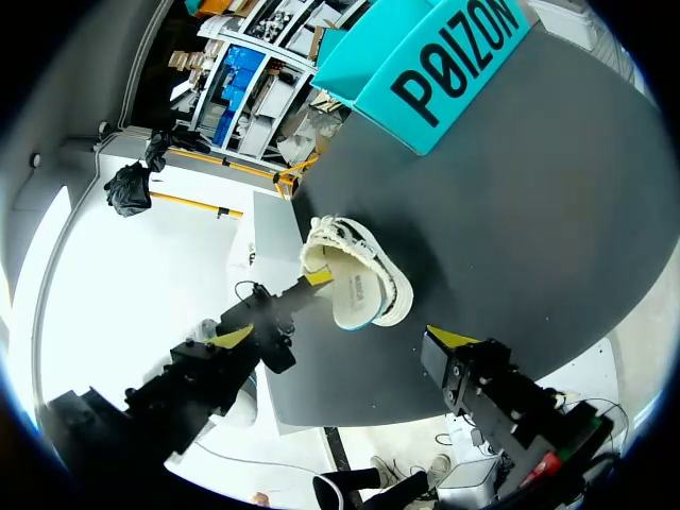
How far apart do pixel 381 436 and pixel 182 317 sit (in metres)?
1.574

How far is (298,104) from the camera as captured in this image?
2075mm

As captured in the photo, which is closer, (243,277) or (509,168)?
(509,168)

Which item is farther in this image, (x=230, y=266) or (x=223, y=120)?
(x=223, y=120)

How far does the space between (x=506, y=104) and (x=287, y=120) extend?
253.9 centimetres

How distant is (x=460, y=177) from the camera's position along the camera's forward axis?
0.267 metres

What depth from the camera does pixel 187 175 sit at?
65.43 inches

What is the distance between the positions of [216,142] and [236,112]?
17.06 inches

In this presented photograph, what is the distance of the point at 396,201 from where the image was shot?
0.358m

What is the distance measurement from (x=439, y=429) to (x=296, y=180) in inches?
95.48

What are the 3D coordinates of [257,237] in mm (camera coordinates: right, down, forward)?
(-206, -38, 518)

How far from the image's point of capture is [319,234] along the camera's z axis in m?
0.315

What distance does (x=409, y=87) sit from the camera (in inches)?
8.75

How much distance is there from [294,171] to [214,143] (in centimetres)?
99.5

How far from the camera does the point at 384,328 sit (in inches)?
13.17

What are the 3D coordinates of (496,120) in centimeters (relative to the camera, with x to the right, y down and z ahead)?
(21.8, -18.7, 21.8)

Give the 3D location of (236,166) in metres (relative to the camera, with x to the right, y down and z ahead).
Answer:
(-1.031, -0.847, 1.894)

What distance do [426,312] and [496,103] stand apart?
329 mm

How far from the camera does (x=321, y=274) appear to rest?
33.1cm

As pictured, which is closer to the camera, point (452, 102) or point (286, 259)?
point (452, 102)

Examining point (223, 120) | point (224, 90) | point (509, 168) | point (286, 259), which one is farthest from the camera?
point (223, 120)

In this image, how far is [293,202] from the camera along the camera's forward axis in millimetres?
706

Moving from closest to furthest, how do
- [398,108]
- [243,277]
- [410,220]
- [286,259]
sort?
[398,108]
[410,220]
[286,259]
[243,277]
